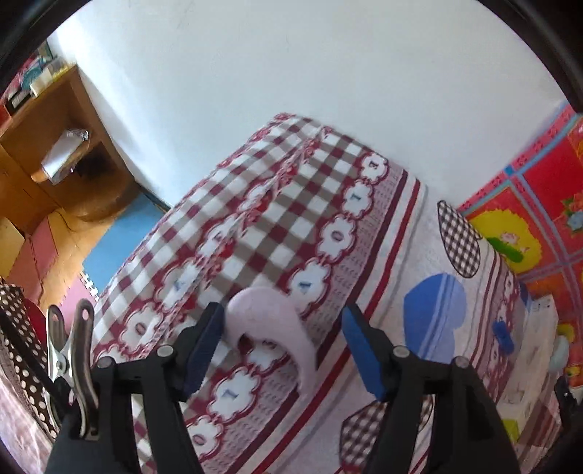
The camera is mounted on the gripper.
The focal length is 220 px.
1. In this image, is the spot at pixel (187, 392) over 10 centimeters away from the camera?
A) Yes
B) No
B)
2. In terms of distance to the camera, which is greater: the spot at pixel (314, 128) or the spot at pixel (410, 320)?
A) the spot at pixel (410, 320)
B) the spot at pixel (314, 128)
B)
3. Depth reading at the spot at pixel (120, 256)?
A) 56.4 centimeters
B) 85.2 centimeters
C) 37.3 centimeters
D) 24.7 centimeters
B)
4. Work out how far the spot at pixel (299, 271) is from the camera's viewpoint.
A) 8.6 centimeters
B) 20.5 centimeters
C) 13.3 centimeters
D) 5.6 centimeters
C)
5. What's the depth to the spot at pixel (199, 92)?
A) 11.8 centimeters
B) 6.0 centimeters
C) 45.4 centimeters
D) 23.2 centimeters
D)
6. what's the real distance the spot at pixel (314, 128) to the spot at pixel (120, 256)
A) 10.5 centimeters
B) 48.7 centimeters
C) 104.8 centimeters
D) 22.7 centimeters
C)
